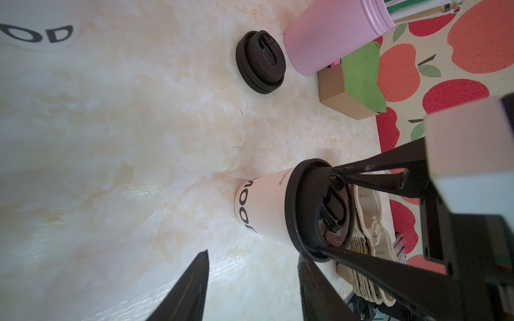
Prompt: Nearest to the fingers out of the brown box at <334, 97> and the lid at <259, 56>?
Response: The lid

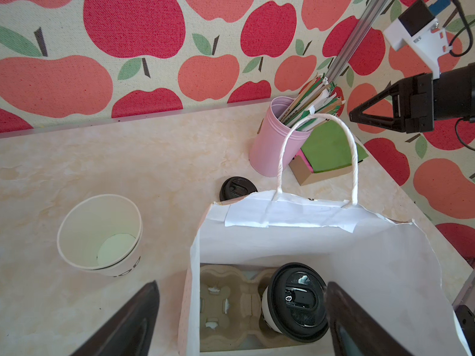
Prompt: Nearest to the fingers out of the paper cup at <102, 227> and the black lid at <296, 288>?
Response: The black lid

